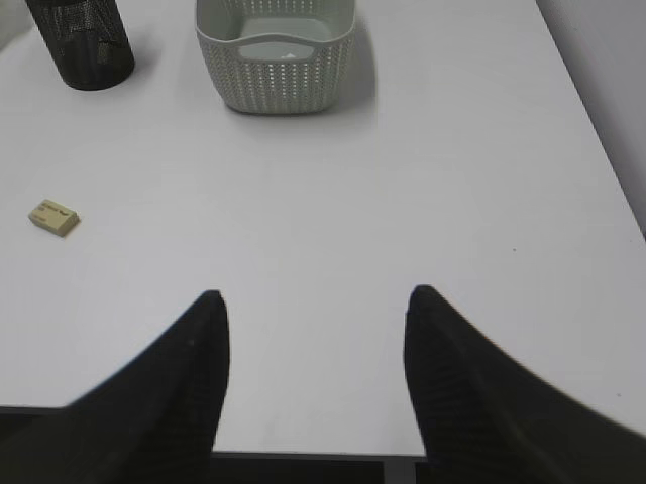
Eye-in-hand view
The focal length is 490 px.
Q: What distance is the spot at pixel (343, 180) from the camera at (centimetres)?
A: I'd say 43.7 cm.
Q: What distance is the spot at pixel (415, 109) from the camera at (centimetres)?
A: I'd say 49.5 cm.
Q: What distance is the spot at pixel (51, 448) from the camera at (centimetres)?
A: I'd say 6.2 cm.
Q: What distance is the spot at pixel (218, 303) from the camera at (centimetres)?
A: I'd say 11.0 cm.
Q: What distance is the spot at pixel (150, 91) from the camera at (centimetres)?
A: I'd say 50.9 cm.
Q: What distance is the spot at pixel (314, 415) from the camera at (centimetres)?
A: I'd say 31.4 cm.
